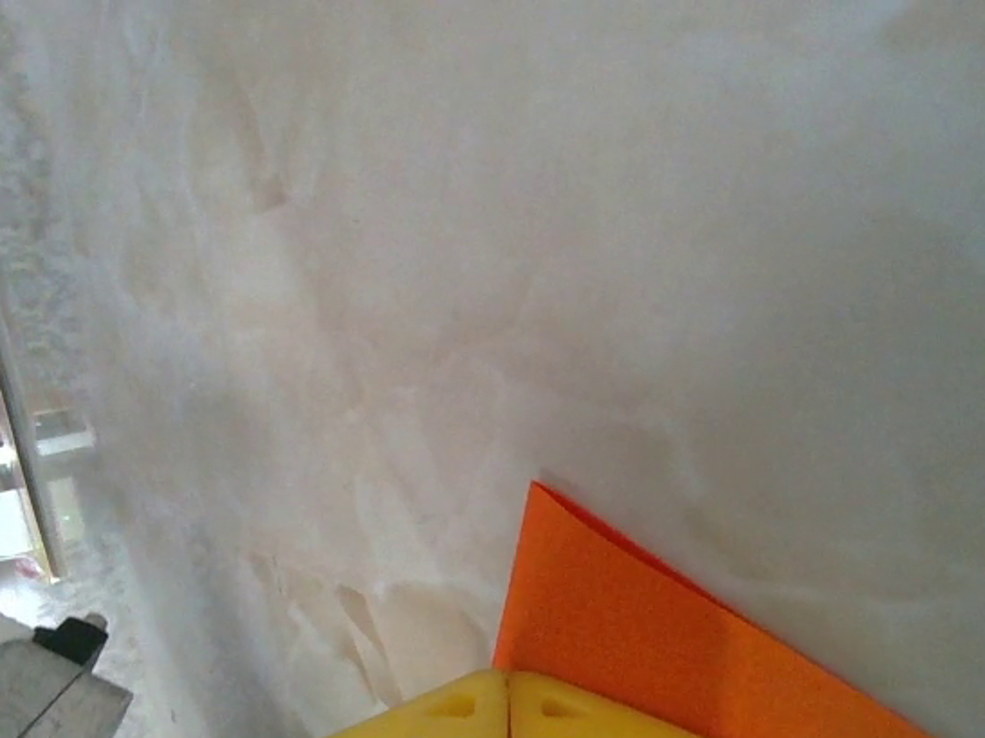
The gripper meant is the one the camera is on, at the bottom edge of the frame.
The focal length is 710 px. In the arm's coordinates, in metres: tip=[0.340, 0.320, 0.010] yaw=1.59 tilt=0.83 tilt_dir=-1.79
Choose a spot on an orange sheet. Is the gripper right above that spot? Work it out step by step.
Orange sheet: at (601, 618)
Spot straight below the gripper: (520, 701)
Offset right in the picture ≈ 0.014 m
Offset up in the picture ≈ 0.019 m
Picture right, in the arm's axes = (cos(yaw), sin(yaw)) = (cos(1.59), sin(1.59)) = (-0.019, 1.000)
Picture up, in the arm's axes = (-sin(yaw), cos(yaw)) = (-1.000, -0.019)
Move = offset right × picture right + offset up × picture up = 0.014 × (-0.019, 1.000) + 0.019 × (-1.000, -0.019) = (-0.019, 0.014) m
Goal = tip + move = (0.340, 0.320) + (-0.019, 0.014) = (0.321, 0.334) m
Length of the move = √((-0.019)² + 0.014²) = 0.024 m
Lined up (within 0.02 m)? 0.024 ≥ 0.02, so no
